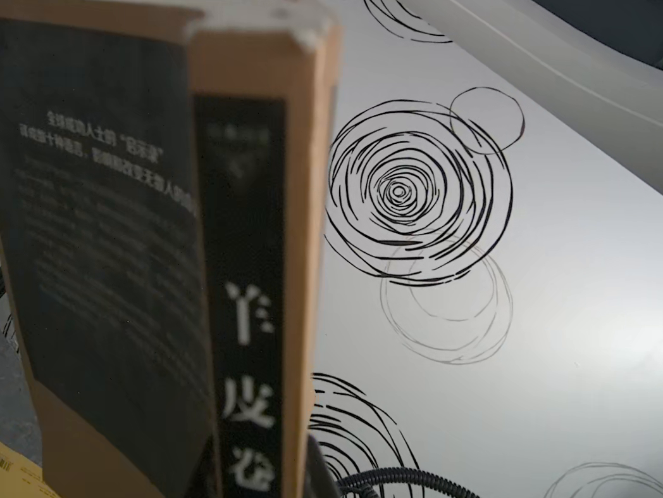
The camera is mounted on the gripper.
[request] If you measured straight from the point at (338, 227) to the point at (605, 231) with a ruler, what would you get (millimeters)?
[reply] 412 mm
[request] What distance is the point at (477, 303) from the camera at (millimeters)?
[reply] 740 mm
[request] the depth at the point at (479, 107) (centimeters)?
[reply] 78.3 cm
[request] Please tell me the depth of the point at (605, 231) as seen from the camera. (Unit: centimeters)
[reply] 74.7 cm
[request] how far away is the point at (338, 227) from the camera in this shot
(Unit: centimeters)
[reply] 76.5 cm
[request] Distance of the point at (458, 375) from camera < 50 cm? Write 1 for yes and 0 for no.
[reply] 0
